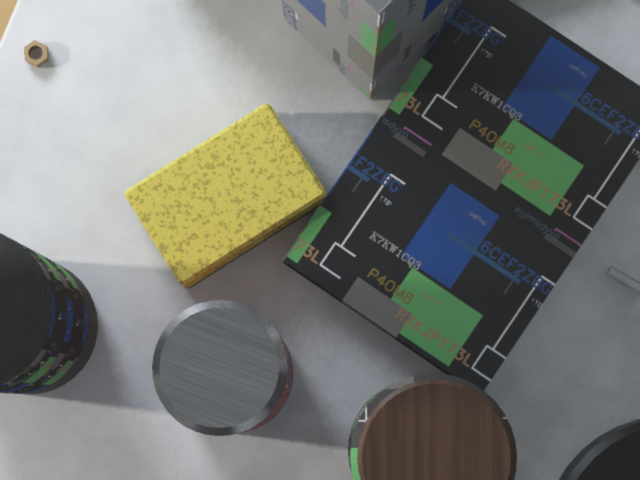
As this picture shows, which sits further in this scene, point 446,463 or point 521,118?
point 521,118

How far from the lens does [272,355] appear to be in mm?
795

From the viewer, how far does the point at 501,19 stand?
913 millimetres

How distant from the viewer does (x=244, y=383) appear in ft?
2.604

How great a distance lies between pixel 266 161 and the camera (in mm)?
897

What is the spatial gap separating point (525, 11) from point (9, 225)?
313mm

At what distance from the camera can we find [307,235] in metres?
0.901

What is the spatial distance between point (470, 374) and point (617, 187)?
0.131m

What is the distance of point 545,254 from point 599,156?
2.45 inches

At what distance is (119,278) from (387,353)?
156mm

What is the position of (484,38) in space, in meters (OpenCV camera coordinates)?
(0.091, -0.112, 0.912)

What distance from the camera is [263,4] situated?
938mm

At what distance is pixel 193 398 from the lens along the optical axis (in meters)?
0.793

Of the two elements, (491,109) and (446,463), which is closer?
(446,463)

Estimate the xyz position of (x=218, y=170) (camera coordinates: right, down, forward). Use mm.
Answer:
(-55, -38, 897)

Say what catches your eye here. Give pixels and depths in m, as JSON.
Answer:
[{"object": "sponge", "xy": [226, 196], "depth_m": 0.895}]

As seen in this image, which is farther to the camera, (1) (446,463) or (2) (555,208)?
(2) (555,208)

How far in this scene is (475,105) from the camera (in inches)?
35.74
